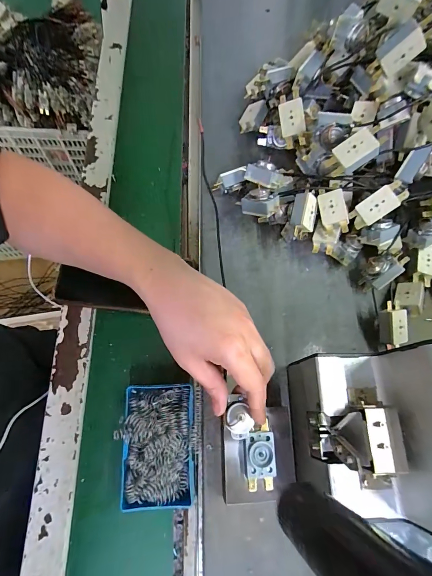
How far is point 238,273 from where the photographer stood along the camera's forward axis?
36.6cm

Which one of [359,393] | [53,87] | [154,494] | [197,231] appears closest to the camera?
[359,393]

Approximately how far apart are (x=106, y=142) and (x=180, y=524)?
49.9cm

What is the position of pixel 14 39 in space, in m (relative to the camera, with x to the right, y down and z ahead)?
(-0.541, -0.668, 0.845)

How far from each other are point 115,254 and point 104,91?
1.204 ft

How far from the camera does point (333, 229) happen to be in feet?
1.144

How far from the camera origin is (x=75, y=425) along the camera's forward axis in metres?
0.320

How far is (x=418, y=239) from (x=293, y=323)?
18.2 centimetres

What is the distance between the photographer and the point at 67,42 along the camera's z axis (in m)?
0.874

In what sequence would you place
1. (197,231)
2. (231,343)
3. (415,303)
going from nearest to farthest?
(231,343) → (415,303) → (197,231)

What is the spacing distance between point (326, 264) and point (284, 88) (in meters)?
0.230

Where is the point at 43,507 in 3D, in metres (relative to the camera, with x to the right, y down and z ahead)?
(-0.170, 0.217, 0.290)

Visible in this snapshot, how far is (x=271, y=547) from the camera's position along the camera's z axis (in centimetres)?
26.7

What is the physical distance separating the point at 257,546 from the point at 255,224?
0.347 metres

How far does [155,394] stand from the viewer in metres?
0.315

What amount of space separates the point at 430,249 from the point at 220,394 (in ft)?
1.037

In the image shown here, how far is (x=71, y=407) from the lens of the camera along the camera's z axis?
0.324m

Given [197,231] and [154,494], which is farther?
[197,231]

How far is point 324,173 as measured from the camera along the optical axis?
0.346m

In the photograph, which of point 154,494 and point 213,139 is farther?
point 213,139

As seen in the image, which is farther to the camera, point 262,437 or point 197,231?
point 197,231

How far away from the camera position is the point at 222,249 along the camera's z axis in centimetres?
37.9

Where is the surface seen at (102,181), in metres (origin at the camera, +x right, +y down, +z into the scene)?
(-0.158, -0.148, 0.428)
